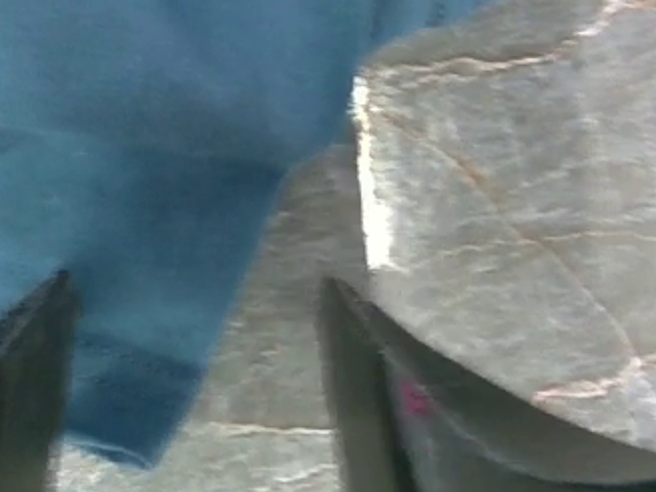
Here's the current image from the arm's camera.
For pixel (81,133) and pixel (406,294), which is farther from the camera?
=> Depth comparison of pixel (81,133) and pixel (406,294): the farther is pixel (406,294).
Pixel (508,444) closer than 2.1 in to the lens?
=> Nope.
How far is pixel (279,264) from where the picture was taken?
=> The distance between the lens and pixel (279,264) is 6.0 in.
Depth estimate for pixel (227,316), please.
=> In camera coordinates, pixel (227,316) has a depth of 5.9 in.
